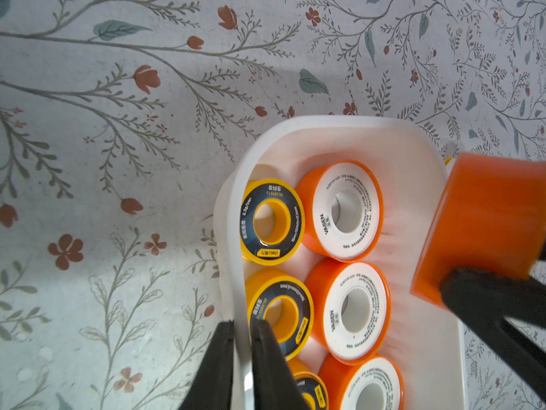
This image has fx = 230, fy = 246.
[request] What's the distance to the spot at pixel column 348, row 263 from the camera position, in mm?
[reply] 172 mm
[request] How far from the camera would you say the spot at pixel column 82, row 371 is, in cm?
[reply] 12 cm
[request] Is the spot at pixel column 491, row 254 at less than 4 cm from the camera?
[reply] nope
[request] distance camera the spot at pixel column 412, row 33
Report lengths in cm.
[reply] 26 cm
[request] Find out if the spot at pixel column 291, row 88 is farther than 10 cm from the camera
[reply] yep
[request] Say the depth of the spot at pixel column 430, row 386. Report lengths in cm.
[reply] 19 cm
